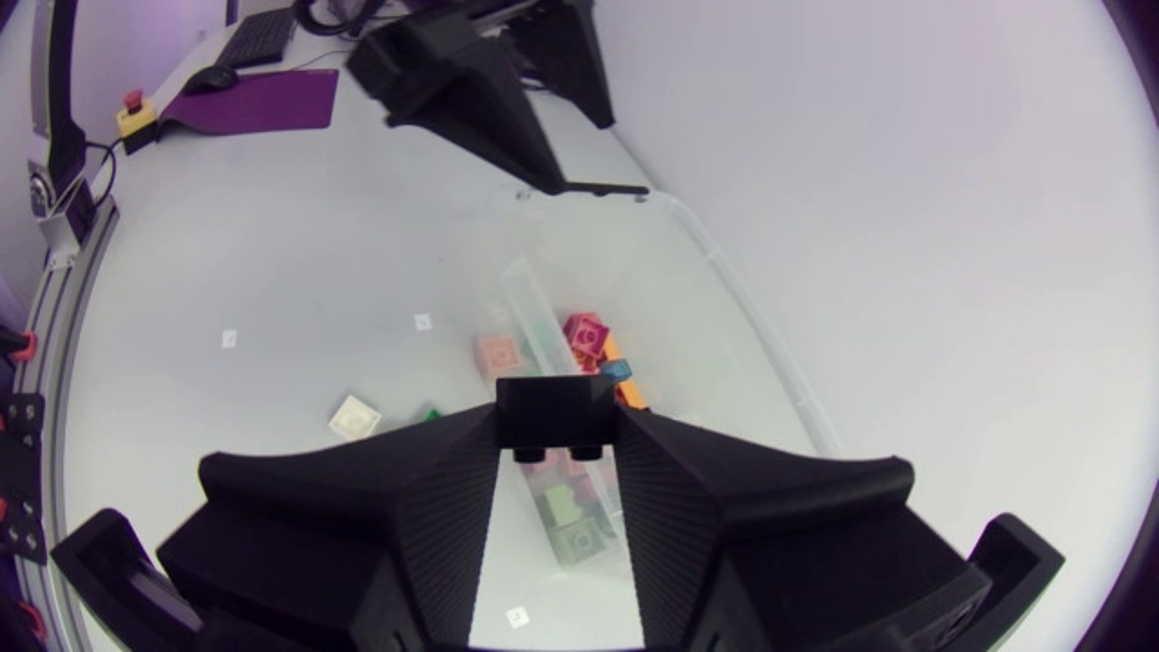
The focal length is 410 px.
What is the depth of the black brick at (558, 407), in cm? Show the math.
Real size ≈ 1.8 cm
Edge pixels: (557, 375), (560, 448)
Size in pixels = sqrt((560 - 557)^2 + (448 - 375)^2) = 73 px
Depth = focal length * real size / size in pixels = 410 * 1.8 / 73 = 10.1 cm
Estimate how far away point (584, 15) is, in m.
0.19
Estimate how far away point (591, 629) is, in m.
0.26
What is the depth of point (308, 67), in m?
0.61
